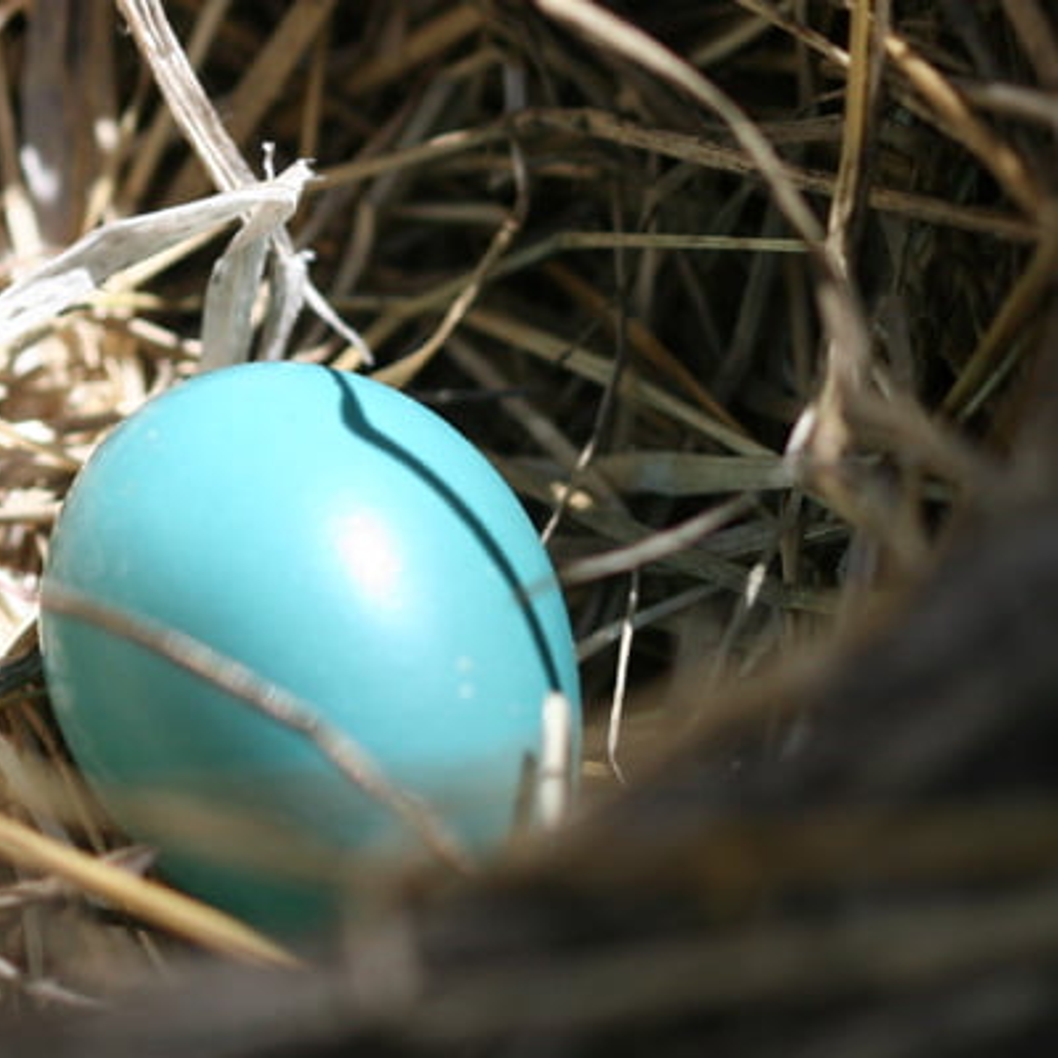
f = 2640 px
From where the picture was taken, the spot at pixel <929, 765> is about 3 in away.
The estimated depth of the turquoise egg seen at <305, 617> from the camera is 4 in.
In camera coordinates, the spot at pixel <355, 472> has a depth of 4 in.
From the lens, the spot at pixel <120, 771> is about 4 in away.
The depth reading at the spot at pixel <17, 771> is 5 in.
